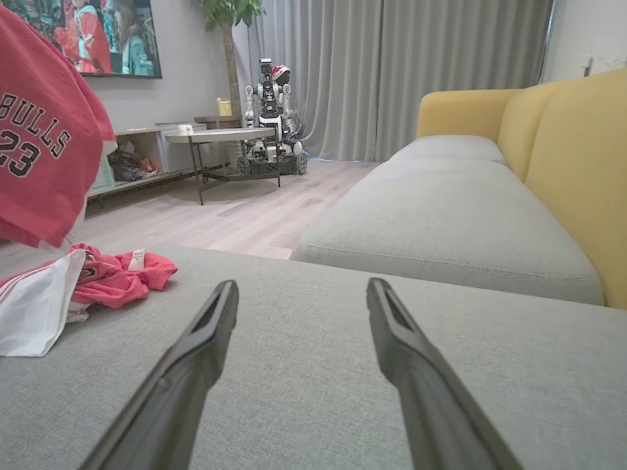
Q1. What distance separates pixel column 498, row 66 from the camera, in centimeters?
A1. The depth is 288.6cm.

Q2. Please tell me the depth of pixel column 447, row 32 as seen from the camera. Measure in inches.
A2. Approximately 116.5in.

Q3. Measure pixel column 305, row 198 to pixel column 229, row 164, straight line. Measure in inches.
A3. The distance is about 61.8in.

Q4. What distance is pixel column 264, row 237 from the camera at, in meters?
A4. Roughly 1.578m from the viewpoint.

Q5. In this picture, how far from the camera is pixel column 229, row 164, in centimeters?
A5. Somewhere near 343.4cm.

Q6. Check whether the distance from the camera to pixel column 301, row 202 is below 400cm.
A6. yes

